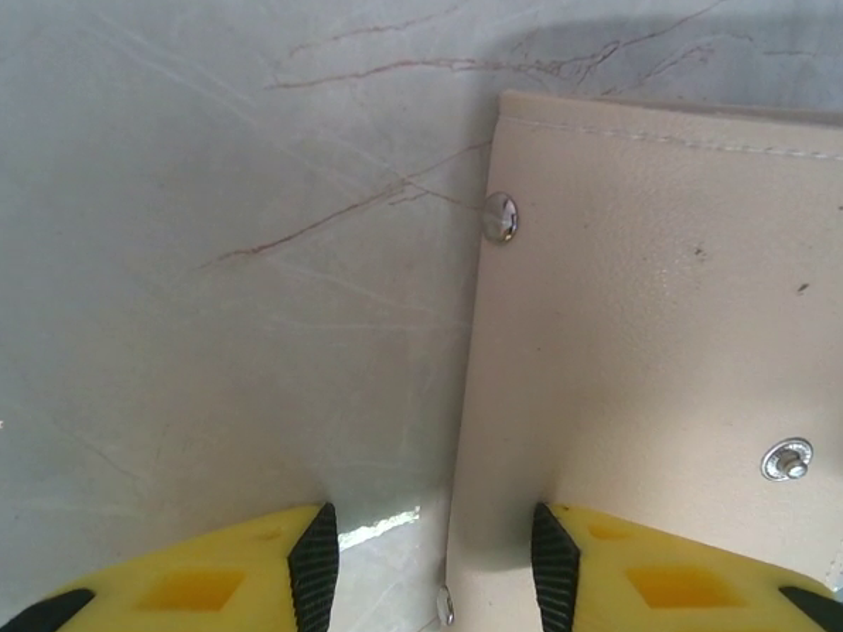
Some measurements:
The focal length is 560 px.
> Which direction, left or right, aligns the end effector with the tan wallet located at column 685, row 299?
right
